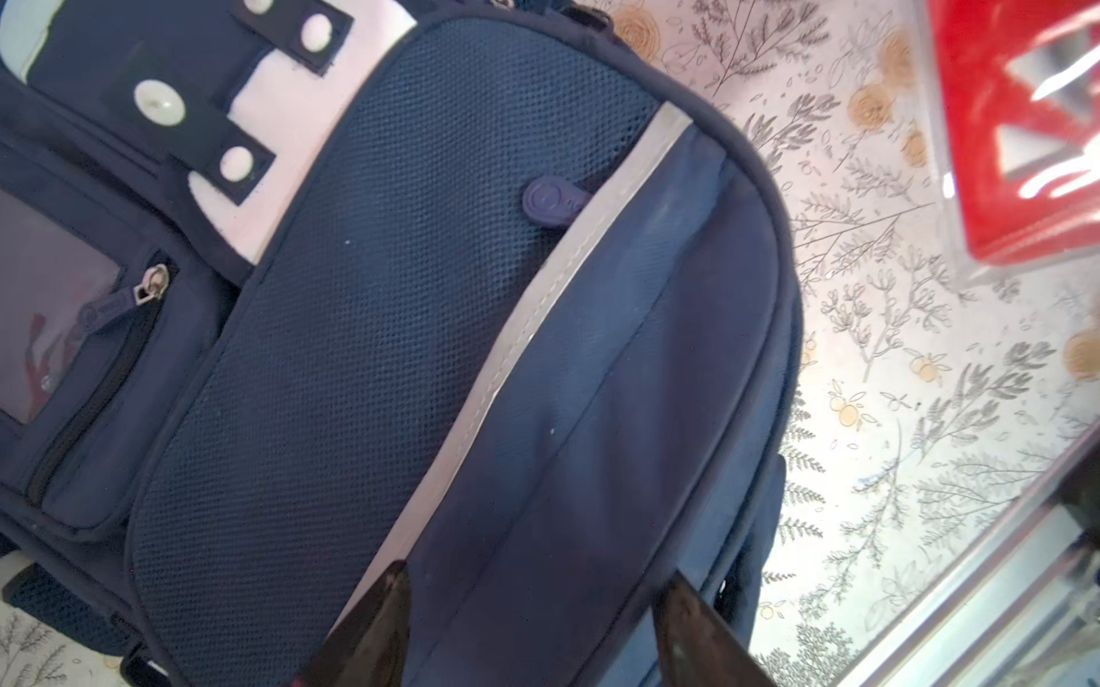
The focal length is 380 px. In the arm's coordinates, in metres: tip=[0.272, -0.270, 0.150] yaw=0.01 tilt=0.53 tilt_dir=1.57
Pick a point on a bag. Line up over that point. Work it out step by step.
Bag: at (368, 332)
Where the gripper would land: (528, 466)
Error right in the image: about -0.057 m
Error up in the image: about 0.063 m
Image right, in the arm's axes = (cos(yaw), sin(yaw)) = (cos(0.01), sin(0.01)) = (1.000, 0.010)
Image up, in the arm's axes = (-sin(yaw), cos(yaw)) = (-0.010, 1.000)
Move = error right * image right + error up * image up = -0.057 * (1.000, 0.010) + 0.063 * (-0.010, 1.000) = (-0.058, 0.062) m
New position = tip + move = (0.272, -0.270) + (-0.058, 0.062) = (0.214, -0.208) m
Distance to move = sqrt((-0.058)^2 + 0.062^2) = 0.085 m
Lined up before the move (within 0.02 m)? 0.085 >= 0.02, so no
